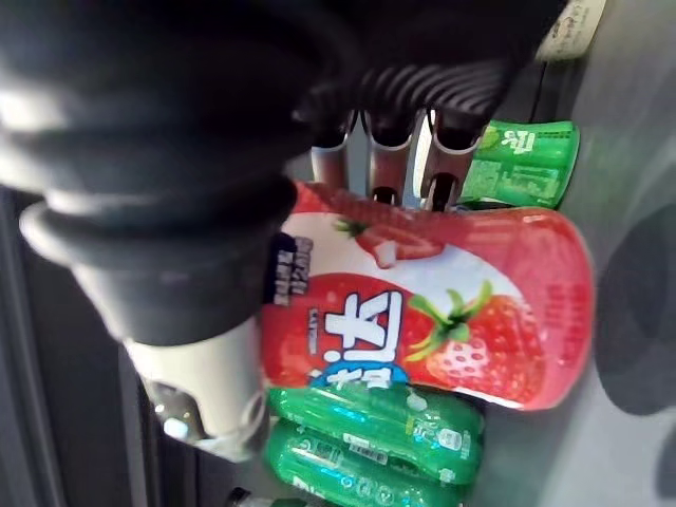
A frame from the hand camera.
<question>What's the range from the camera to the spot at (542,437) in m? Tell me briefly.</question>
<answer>0.130 m or so.</answer>
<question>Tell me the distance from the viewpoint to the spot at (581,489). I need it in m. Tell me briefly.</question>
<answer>The spot at (581,489) sits about 0.099 m away.</answer>
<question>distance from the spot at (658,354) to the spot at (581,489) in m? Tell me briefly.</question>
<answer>About 0.054 m, straight-line.</answer>
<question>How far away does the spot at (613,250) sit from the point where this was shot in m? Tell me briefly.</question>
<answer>About 0.105 m from the camera.</answer>
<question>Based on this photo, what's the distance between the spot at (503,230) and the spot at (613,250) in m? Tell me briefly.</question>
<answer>~0.047 m</answer>
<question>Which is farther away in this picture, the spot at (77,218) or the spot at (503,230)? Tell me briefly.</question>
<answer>The more distant is the spot at (503,230).</answer>
